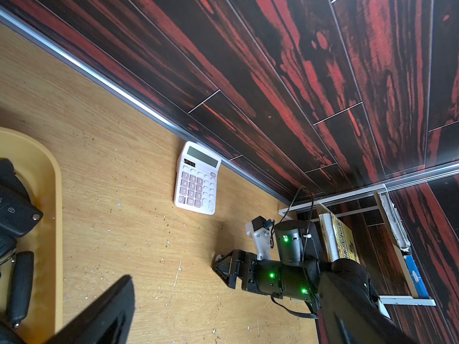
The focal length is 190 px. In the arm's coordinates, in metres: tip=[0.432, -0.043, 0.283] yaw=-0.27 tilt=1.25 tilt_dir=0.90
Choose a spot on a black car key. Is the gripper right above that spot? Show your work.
Black car key: pixel (12, 218)
Where the gripper would land: (60, 301)
Offset right in the picture ≈ -0.081 m
Offset up in the picture ≈ 0.072 m
Picture right, in the arm's axes = (cos(yaw), sin(yaw)) = (cos(-0.27), sin(-0.27)) = (0.964, -0.267)
Picture up, in the arm's axes = (-sin(yaw), cos(yaw)) = (0.267, 0.964)
Move = offset right × picture right + offset up × picture up = -0.081 × (0.964, -0.267) + 0.072 × (0.267, 0.964) = (-0.059, 0.091) m
Target = tip + move = (0.432, -0.043) + (-0.059, 0.091) = (0.373, 0.048) m
Distance to move = √((-0.059)² + 0.091²) = 0.108 m
Lined up (within 0.02 m)? 0.108 ≥ 0.02, so no
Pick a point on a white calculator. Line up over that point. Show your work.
White calculator: pixel (199, 161)
Where the gripper would land: (60, 301)
Offset right in the picture ≈ 0.172 m
Offset up in the picture ≈ 0.283 m
Picture right, in the arm's axes = (cos(yaw), sin(yaw)) = (cos(-0.27), sin(-0.27)) = (0.964, -0.267)
Picture up, in the arm's axes = (-sin(yaw), cos(yaw)) = (0.267, 0.964)
Move = offset right × picture right + offset up × picture up = 0.172 × (0.964, -0.267) + 0.283 × (0.267, 0.964) = (0.241, 0.227) m
Target = tip + move = (0.432, -0.043) + (0.241, 0.227) = (0.673, 0.184) m
Distance to move = √(0.241² + 0.227²) = 0.331 m
Lined up before the move (within 0.02 m)? 0.331 ≥ 0.02, so no
